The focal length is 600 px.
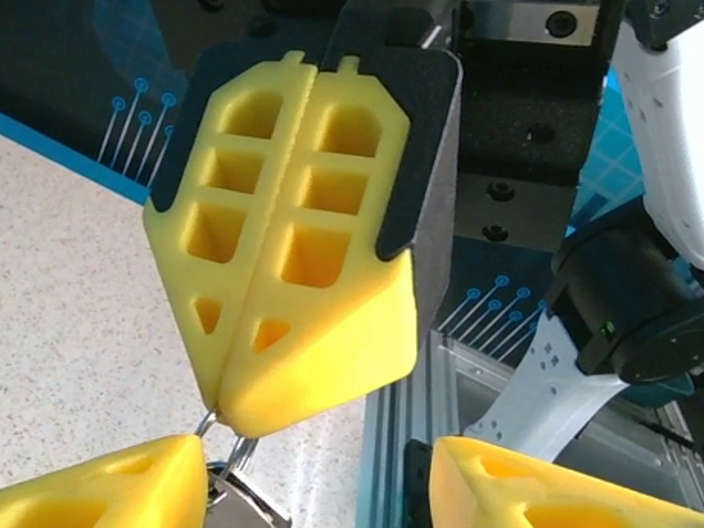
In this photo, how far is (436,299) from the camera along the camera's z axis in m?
0.12

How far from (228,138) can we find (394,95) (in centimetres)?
3.1

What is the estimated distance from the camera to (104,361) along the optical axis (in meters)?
0.57

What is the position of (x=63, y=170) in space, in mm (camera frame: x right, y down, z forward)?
(-363, -117, 719)

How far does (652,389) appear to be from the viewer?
1.01m

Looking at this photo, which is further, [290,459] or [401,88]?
[290,459]

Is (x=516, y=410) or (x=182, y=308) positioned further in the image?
(x=516, y=410)

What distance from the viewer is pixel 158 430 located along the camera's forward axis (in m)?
0.55

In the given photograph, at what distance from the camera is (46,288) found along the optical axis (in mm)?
592

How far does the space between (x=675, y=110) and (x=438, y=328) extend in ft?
2.14

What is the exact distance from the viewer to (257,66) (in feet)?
0.38

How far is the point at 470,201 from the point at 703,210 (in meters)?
0.22

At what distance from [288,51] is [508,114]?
0.174 feet

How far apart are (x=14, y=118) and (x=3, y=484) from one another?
0.50m

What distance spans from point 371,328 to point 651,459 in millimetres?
1011

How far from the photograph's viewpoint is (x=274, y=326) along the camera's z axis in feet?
0.32

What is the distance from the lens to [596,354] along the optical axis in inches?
15.39

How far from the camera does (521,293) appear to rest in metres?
0.84

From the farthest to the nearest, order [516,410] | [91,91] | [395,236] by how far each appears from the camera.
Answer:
1. [91,91]
2. [516,410]
3. [395,236]

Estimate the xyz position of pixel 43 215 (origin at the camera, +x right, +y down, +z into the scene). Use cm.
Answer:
(-35.4, -5.6, 65.6)

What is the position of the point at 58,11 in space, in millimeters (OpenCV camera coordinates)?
(-339, -293, 655)

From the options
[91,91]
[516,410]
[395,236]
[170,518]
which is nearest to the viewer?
[170,518]
